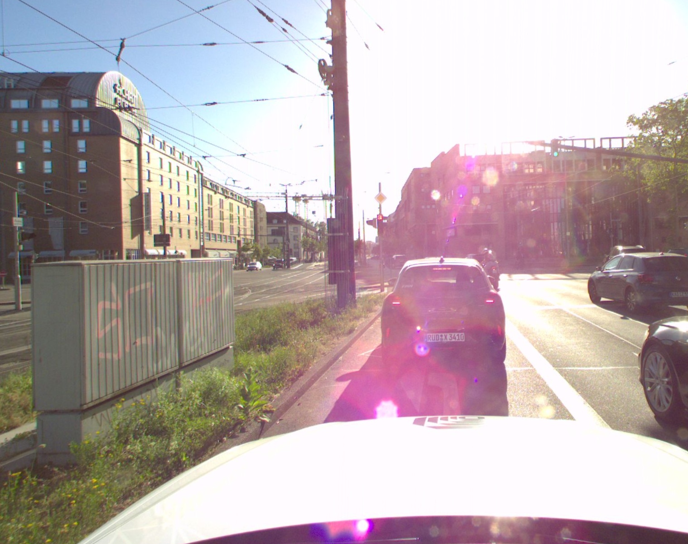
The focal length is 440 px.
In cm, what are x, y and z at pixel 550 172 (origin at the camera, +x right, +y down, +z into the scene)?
(3523, -1670, 6851)

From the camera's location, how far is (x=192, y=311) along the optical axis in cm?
516

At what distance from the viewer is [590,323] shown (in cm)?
835

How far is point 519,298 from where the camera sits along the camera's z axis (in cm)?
1349

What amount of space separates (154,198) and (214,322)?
7833cm

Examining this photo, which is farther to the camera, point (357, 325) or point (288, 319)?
point (288, 319)

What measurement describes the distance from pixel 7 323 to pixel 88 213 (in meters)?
58.1

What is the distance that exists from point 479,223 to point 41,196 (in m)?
62.5

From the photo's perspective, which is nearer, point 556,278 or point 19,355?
point 19,355

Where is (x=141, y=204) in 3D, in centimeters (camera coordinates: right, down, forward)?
(-2872, -1020, 7366)

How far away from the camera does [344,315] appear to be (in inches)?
365

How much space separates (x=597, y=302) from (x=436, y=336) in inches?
336

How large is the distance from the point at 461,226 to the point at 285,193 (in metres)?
52.0

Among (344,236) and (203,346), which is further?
(344,236)

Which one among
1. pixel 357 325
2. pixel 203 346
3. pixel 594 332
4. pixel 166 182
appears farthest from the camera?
pixel 166 182

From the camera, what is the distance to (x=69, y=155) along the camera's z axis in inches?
2707

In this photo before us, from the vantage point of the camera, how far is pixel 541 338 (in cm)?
711

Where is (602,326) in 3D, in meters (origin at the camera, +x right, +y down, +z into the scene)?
(5.13, 1.09, 7.91)

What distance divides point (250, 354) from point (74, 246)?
71305 mm

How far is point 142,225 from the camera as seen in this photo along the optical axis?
73.7 meters

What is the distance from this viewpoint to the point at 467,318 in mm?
5482

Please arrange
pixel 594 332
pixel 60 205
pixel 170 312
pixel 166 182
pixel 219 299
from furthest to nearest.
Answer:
pixel 166 182 > pixel 60 205 > pixel 594 332 > pixel 219 299 > pixel 170 312

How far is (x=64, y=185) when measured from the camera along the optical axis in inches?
2713
